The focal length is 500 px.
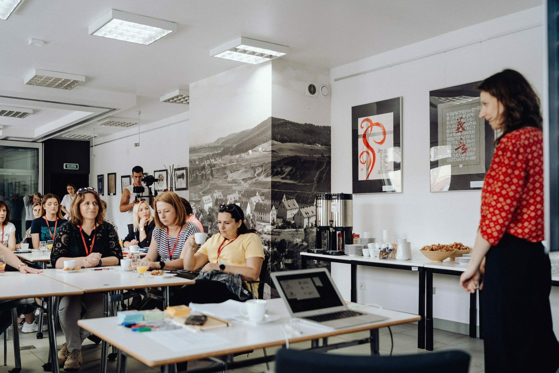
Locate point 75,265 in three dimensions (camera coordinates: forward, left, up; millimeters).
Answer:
(3738, 1512, -585)

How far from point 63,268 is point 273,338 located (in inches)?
105

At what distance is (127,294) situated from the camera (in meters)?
3.39

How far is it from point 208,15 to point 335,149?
2.23 meters

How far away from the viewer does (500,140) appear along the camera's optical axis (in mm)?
2014

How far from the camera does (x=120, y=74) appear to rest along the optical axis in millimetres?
6316

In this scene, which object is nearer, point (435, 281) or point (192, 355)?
point (192, 355)

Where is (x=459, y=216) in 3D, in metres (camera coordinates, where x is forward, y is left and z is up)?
(4.61, -1.64, -0.27)

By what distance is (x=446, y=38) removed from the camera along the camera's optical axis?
4.83 m

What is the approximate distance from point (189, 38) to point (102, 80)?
217 centimetres

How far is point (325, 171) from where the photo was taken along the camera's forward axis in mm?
5922

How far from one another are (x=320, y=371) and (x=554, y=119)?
1051 mm

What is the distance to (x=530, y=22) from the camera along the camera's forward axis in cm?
421

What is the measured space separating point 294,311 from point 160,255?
2621 mm

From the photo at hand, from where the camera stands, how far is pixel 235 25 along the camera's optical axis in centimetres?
470

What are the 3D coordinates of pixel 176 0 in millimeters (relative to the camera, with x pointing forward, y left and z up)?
(4117, 837, 1519)

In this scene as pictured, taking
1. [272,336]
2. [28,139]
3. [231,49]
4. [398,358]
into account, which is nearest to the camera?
[398,358]

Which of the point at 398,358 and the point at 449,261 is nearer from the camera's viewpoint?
the point at 398,358

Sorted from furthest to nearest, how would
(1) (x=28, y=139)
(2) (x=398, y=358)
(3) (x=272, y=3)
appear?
(1) (x=28, y=139), (3) (x=272, y=3), (2) (x=398, y=358)

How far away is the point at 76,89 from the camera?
23.0 ft

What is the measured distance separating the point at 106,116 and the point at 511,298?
25.7 feet

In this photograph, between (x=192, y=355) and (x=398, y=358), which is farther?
(x=192, y=355)

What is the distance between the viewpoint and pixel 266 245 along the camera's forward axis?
552 centimetres
